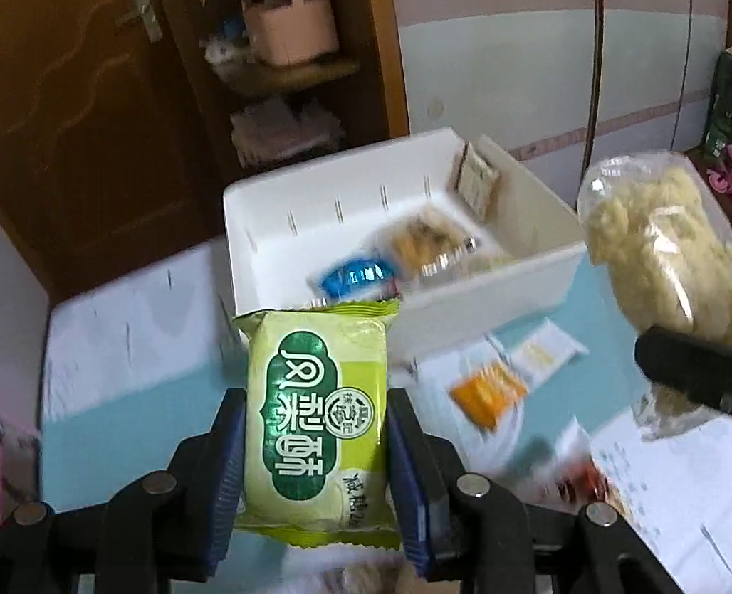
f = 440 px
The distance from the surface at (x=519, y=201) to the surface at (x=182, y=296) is 40 centimeters.
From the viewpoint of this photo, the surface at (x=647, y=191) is 13 centimeters away.
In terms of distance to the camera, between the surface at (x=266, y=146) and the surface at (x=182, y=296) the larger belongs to the surface at (x=266, y=146).
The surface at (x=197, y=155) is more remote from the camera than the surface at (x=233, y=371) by 101 centimeters.
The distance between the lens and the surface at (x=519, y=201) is 45 centimeters.
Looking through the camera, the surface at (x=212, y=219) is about 160 centimeters away.
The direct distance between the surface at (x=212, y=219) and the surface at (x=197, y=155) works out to 28 centimeters.
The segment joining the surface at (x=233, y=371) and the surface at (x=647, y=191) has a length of 37 centimeters.
